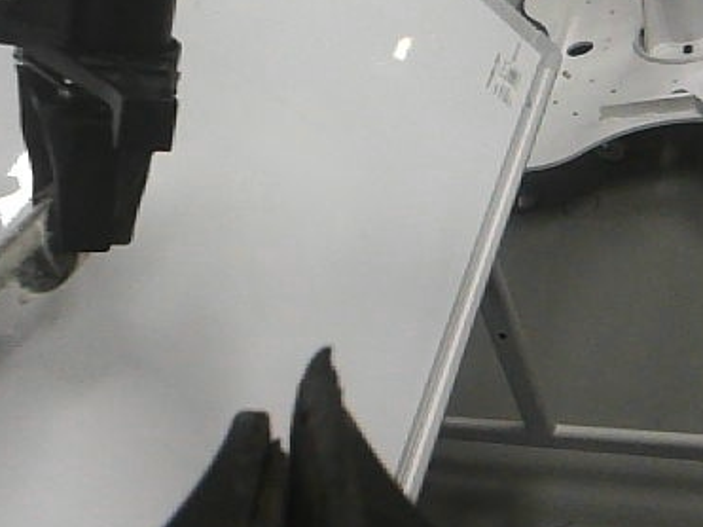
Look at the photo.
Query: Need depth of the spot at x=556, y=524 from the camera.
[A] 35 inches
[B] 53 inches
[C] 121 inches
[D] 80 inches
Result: [B] 53 inches
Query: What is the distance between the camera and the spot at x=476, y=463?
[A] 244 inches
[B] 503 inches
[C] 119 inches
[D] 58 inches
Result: [D] 58 inches
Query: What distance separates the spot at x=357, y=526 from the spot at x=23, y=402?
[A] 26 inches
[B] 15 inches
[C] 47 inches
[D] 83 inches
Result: [B] 15 inches
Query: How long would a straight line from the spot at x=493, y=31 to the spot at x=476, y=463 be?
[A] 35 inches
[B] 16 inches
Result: [A] 35 inches
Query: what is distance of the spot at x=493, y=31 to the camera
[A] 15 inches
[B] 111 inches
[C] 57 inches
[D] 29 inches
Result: [D] 29 inches
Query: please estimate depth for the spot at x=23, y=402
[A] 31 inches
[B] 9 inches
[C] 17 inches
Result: [C] 17 inches
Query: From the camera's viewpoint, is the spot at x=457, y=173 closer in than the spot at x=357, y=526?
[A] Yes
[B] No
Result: [B] No
